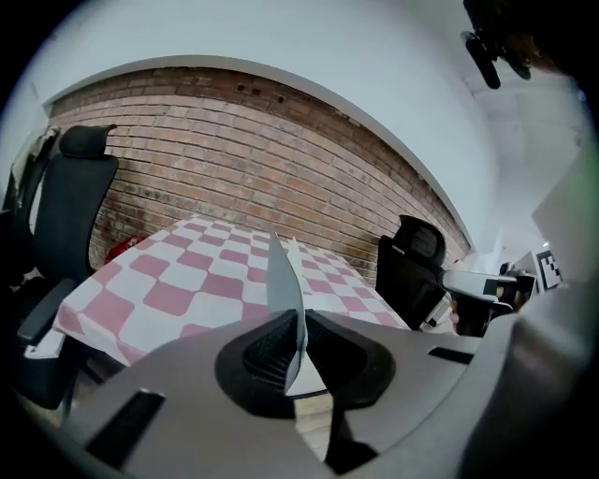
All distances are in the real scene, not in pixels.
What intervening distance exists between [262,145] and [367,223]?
69.1 cm

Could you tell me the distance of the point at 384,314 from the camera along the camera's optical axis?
0.372 m

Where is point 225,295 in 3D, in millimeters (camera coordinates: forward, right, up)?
(254, -146, -110)

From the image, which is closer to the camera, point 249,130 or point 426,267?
point 426,267

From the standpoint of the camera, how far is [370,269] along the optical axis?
36.73 inches

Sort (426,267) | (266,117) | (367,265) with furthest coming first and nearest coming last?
(367,265)
(266,117)
(426,267)

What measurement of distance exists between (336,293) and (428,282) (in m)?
0.397

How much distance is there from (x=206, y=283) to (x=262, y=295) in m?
0.122

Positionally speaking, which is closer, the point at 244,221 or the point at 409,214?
the point at 244,221

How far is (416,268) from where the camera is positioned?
19.47 inches

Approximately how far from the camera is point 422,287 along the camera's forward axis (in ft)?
1.498

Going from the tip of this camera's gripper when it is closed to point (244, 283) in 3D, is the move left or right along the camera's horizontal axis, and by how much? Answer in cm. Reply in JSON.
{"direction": "left", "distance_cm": 13.3}

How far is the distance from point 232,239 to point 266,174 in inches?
12.60

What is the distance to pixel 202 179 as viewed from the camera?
0.533 m

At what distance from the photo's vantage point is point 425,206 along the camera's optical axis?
2.797ft

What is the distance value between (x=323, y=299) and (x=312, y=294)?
0.034m

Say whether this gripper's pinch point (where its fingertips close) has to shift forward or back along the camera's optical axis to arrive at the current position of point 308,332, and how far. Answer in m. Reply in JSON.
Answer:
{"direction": "back", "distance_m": 0.018}

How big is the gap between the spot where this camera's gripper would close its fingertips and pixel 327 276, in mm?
401

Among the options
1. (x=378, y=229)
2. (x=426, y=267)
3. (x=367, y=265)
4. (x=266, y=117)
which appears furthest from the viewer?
(x=367, y=265)

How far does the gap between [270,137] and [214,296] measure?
63.3 centimetres

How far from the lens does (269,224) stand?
672 mm

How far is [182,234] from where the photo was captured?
1.257ft

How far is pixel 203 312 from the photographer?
0.198 metres

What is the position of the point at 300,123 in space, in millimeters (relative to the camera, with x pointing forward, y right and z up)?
(532, 11, 530)

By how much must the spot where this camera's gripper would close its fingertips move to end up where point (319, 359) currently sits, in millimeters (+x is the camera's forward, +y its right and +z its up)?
(-32, 6, -27)

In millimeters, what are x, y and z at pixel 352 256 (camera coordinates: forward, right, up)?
(852, 338, -105)

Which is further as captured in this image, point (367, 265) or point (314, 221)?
point (367, 265)
